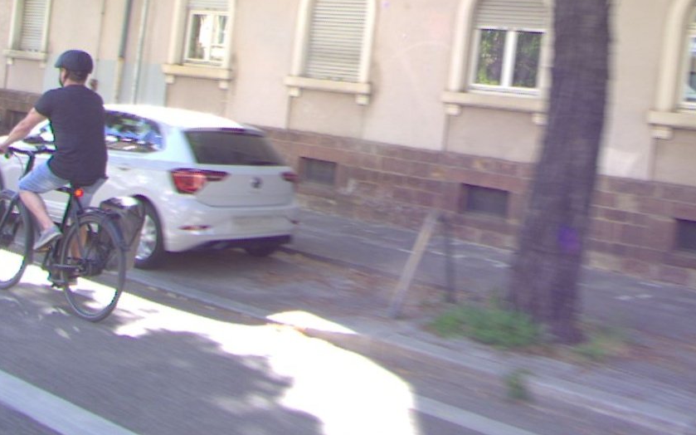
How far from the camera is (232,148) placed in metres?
8.24

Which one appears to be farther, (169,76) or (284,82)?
(169,76)

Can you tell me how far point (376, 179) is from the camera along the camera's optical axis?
483 inches

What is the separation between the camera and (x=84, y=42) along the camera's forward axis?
16.9m

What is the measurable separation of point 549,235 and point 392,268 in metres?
3.32

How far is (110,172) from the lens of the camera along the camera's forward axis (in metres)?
5.91

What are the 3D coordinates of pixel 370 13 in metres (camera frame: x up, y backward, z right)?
(2.98, -12.32, 0.34)

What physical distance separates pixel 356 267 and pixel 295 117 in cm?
504

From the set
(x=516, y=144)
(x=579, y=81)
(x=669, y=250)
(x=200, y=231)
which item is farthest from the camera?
(x=516, y=144)

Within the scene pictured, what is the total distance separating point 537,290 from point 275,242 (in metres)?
3.32

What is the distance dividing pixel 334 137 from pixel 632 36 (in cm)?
497

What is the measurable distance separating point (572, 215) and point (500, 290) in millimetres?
2509

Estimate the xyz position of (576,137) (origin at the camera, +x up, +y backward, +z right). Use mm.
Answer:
(554, -5792, 1664)

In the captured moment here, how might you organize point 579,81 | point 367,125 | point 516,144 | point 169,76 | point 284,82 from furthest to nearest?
point 169,76, point 284,82, point 367,125, point 516,144, point 579,81

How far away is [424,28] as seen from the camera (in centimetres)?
1178

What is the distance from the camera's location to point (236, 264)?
350 inches

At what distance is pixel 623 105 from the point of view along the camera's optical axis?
988 centimetres

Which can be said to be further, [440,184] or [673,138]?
[440,184]

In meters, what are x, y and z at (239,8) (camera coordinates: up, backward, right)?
(3.44, -14.16, -1.84)

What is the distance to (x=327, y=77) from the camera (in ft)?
42.9

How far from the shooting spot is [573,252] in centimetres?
581

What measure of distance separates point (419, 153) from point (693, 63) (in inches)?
157
